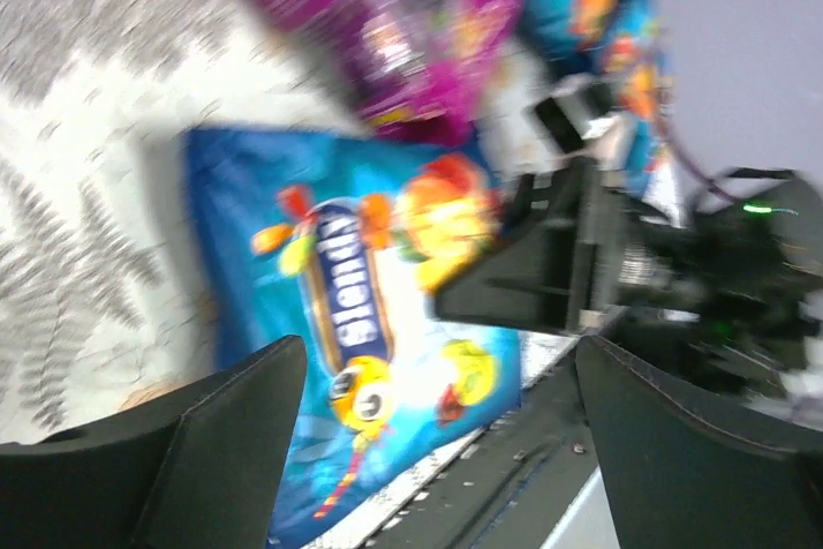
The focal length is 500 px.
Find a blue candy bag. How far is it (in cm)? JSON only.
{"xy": [341, 220], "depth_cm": 23.4}
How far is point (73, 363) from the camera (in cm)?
18.9
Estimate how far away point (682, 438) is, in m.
0.084
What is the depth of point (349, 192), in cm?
23.9
